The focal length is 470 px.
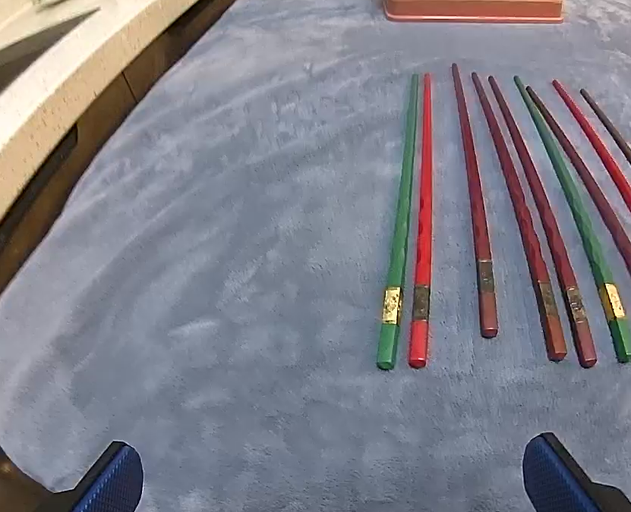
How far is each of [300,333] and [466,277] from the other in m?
0.084

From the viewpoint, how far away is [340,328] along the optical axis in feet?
0.692

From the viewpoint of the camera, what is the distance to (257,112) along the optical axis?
336 mm

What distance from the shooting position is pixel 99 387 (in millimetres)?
213

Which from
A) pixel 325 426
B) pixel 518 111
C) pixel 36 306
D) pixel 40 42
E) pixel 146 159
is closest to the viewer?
pixel 325 426

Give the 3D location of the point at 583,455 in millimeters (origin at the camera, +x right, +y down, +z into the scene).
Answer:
(108, 78, 152)

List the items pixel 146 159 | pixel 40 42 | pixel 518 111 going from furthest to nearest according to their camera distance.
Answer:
pixel 40 42 > pixel 146 159 > pixel 518 111

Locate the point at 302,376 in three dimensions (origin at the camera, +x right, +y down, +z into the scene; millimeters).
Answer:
(-6, 52, 199)

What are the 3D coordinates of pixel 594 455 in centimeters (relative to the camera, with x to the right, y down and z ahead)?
(11.3, 7.8, 15.1)

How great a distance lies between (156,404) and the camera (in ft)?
0.662

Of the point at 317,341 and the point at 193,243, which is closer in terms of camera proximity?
the point at 317,341

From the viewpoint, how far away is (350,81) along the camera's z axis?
34.5cm

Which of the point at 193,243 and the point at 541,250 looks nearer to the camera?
the point at 541,250

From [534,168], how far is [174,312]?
0.725ft

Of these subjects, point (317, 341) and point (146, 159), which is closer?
point (317, 341)

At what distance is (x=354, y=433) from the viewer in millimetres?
179

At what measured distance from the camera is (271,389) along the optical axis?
19.8cm

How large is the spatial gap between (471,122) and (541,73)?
101mm

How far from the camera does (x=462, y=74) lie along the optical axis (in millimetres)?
332

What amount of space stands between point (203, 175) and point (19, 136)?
16.6 centimetres

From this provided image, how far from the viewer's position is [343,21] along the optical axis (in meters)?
0.429

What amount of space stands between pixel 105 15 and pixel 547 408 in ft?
1.900

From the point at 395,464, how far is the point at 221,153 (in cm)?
22.9
